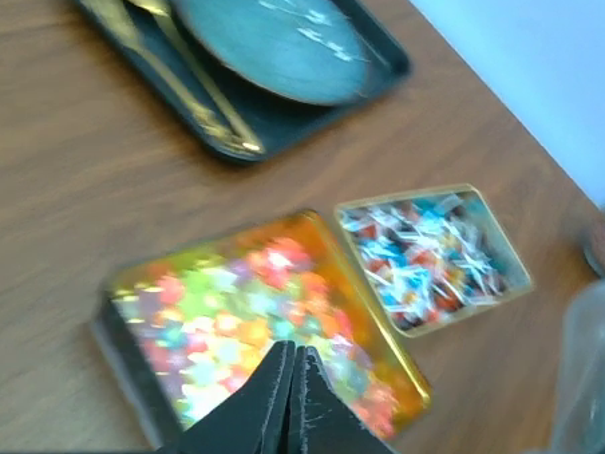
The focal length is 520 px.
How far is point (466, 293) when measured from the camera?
1.579ft

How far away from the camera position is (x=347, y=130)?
55.4 centimetres

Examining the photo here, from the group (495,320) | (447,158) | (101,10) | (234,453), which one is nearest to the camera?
(234,453)

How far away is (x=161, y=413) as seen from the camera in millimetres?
282

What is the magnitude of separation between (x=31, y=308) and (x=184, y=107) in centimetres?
19.7

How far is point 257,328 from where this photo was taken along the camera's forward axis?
14.54 inches

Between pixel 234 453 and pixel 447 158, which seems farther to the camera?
pixel 447 158

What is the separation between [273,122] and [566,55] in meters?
0.49

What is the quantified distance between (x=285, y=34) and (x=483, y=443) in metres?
0.45

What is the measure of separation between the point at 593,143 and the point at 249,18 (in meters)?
0.54

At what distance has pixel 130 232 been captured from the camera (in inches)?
14.71

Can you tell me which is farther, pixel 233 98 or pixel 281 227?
pixel 233 98

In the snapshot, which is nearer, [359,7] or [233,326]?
[233,326]

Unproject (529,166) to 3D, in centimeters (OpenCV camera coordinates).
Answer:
(31.0, -8.2, 70.7)

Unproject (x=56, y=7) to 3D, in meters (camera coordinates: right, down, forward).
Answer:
(-0.204, -0.182, 0.454)

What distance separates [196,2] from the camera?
0.51 metres

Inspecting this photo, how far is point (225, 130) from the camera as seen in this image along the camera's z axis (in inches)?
18.30

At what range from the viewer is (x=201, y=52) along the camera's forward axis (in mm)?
493

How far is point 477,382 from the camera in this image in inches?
17.81

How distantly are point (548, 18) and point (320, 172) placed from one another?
472 millimetres

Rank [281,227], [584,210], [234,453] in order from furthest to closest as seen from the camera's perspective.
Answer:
[584,210] → [281,227] → [234,453]

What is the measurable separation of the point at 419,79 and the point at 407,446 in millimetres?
471

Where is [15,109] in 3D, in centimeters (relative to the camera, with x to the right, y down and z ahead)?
(-20.4, -8.3, 38.4)
